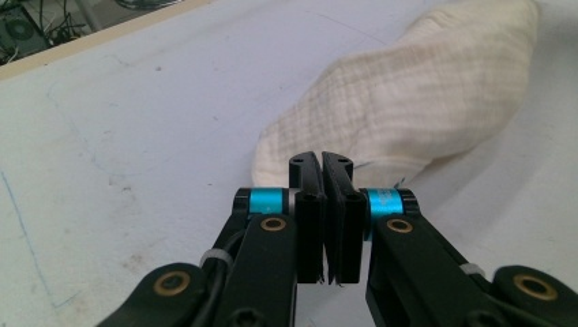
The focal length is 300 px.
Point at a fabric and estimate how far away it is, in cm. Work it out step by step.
Location: (402, 105)
Opposite edges: (372, 52), (431, 160)
Apparent span = √((431 − 372)² + (160 − 52)²) = 123 px
Real span ≈ 8.0 cm
Depth = focal length × real span / apparent span = 300 × 8.0 / 123 = 19.5 cm
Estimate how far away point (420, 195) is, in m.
0.19
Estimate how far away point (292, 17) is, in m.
0.36
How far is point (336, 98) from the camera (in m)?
0.19
